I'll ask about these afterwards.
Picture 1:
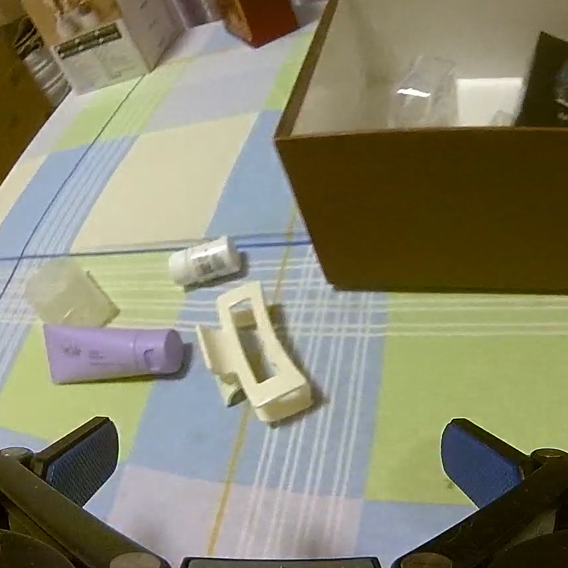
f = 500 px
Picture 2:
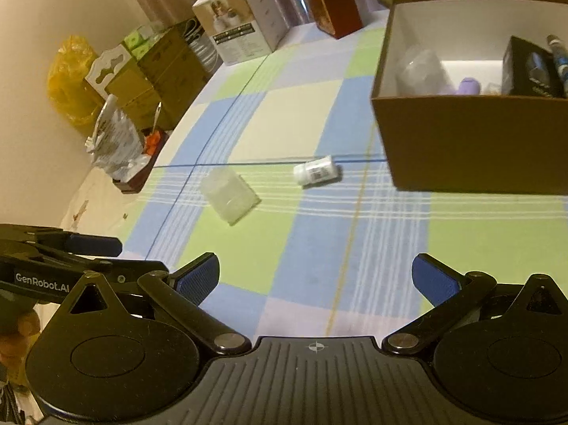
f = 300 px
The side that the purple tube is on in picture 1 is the left.
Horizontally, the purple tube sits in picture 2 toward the right.
